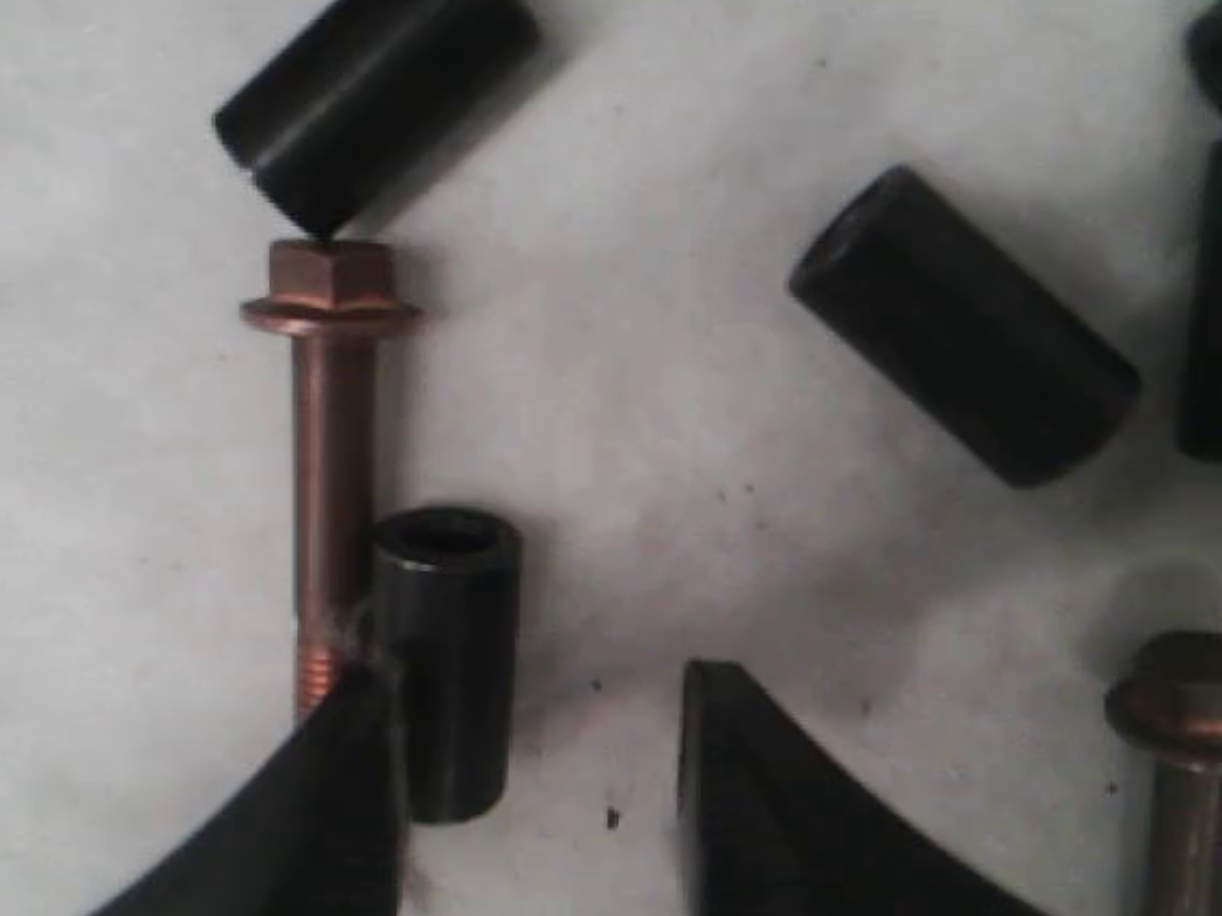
If pixels are streamed from the bottom row upward, does the black sleeve at (x=449, y=660) arrive after the copper bolt at (x=337, y=468)?
no
If a level laser beam moves upward across the image from its bottom, which of the copper bolt at (x=337, y=468) or the black sleeve at (x=449, y=660) does it cross first?
the black sleeve
Cropping away the half of the image with the copper bolt at (x=337, y=468), which half would be kept, right or left?
right
